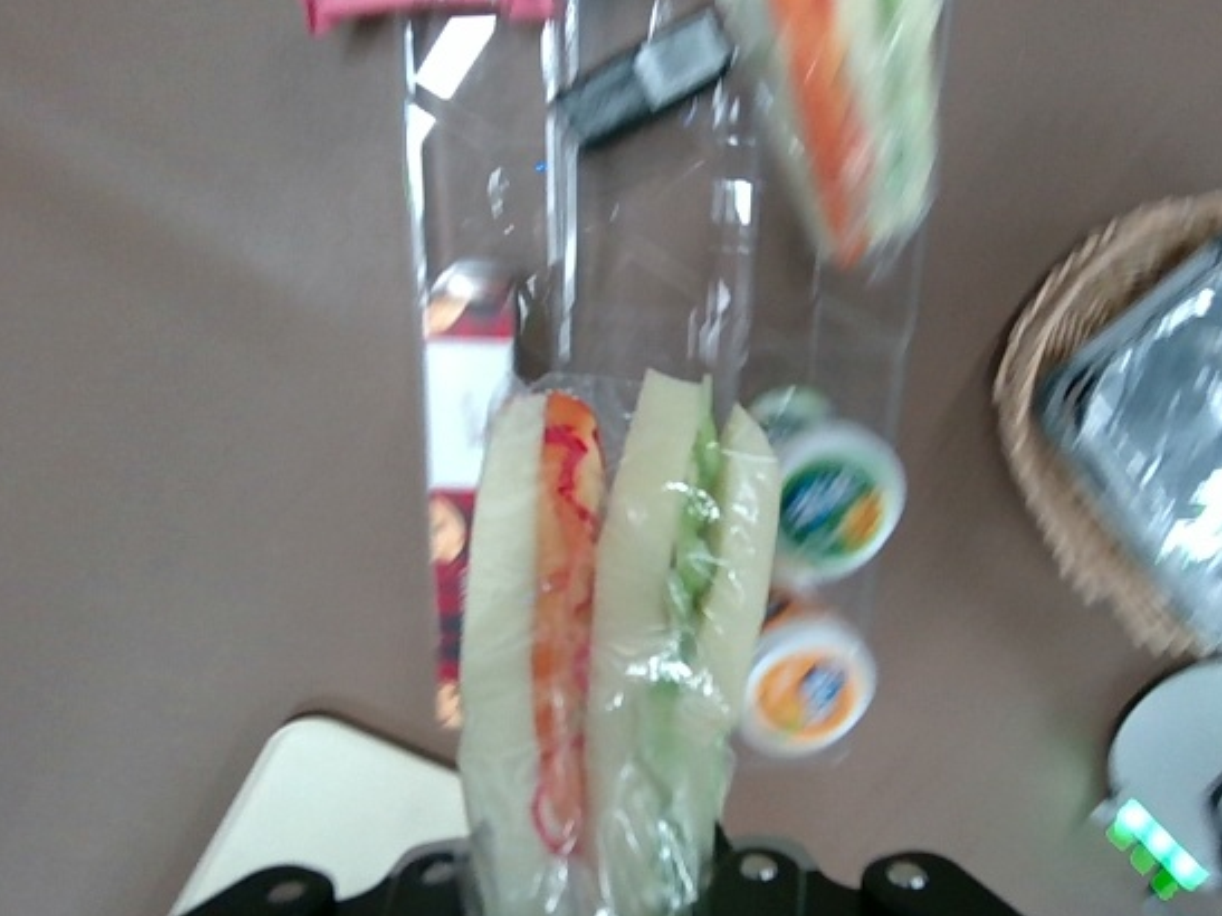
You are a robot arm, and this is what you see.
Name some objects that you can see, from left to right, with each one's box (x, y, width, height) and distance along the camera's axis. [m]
- round plastic cup: [739, 614, 137, 143], 0.350 m
- round plastic cup: [748, 384, 85, 63], 0.369 m
- round plastic cup: [775, 420, 132, 168], 0.320 m

